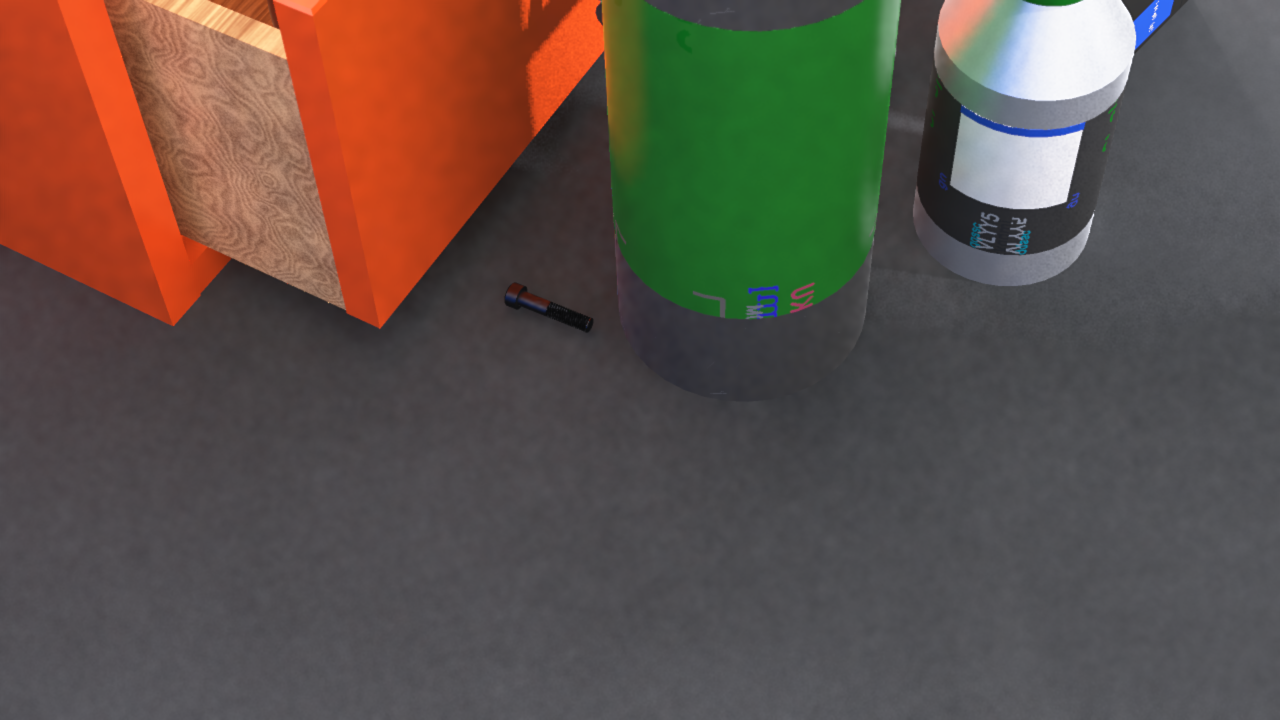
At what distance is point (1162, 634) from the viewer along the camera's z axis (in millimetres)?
528

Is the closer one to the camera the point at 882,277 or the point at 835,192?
the point at 835,192

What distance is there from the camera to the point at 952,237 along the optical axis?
0.593 meters

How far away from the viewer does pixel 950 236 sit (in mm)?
594

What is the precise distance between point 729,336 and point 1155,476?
0.129 meters

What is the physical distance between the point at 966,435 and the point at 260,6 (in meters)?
0.279

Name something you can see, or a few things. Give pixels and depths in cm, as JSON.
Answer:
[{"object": "bolt", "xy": [545, 307], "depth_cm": 59.2}]

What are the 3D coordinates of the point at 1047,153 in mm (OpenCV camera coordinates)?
(115, -58, 552)

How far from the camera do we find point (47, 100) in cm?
53.3

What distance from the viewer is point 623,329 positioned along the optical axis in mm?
594

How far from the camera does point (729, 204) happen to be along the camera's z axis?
0.506 m

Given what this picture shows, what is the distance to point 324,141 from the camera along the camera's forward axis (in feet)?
1.692

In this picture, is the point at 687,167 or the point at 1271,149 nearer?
the point at 687,167

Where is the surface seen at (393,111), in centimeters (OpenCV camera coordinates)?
(-6.7, -6.8, 53.1)

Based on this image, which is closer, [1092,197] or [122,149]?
[122,149]

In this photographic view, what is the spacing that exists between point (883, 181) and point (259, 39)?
217mm

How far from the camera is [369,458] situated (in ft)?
1.864

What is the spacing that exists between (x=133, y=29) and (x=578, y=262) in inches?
6.12
